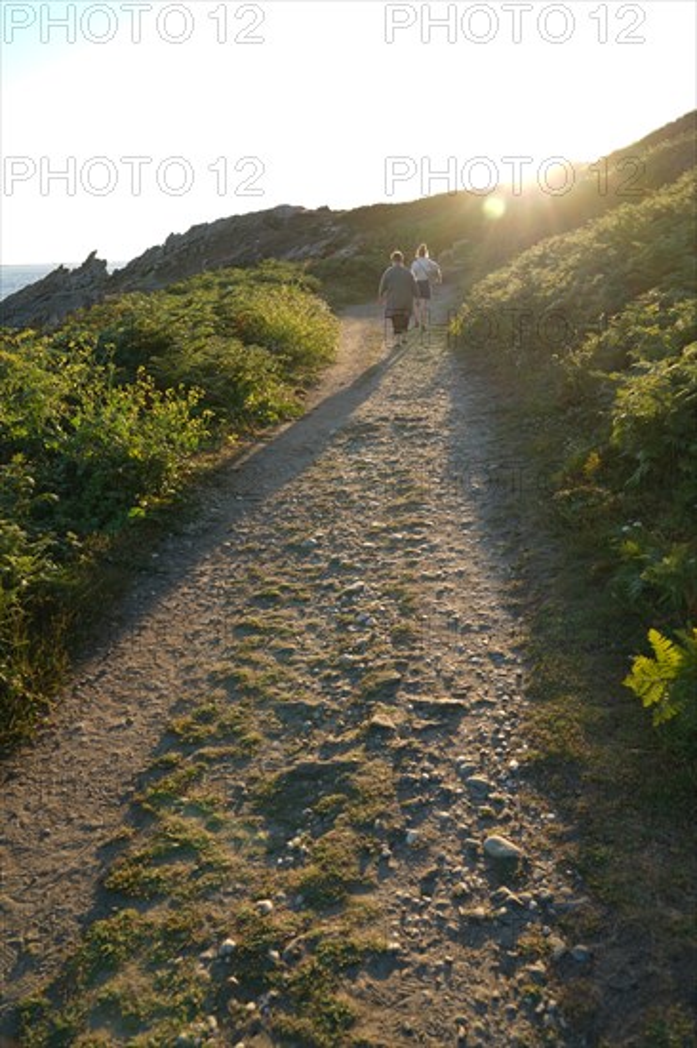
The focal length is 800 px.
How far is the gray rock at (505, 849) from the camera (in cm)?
478.9
